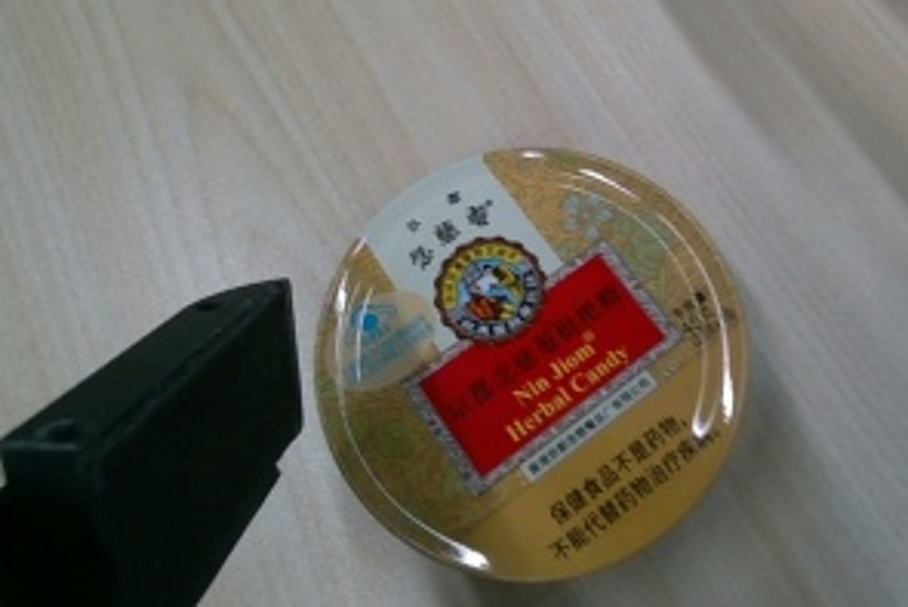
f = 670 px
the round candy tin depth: 108 mm
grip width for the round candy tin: 67 mm
